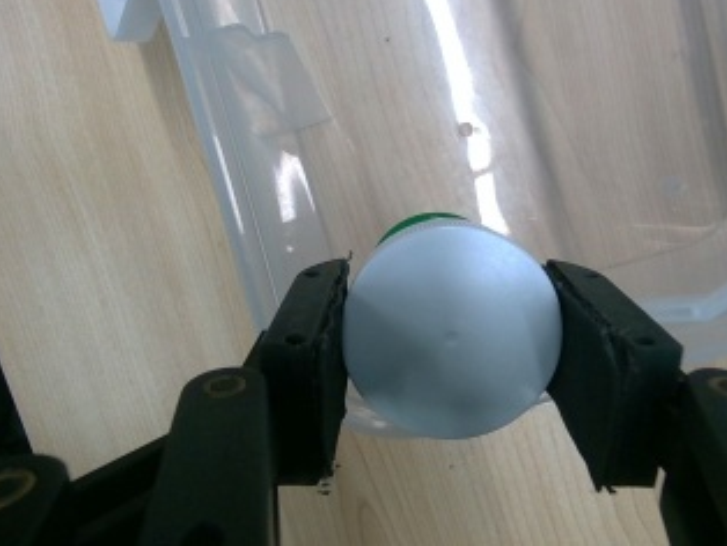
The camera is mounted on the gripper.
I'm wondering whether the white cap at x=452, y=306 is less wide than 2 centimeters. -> No.
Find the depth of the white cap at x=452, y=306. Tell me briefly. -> The white cap at x=452, y=306 lies at roughly 8.5 centimeters from the camera.
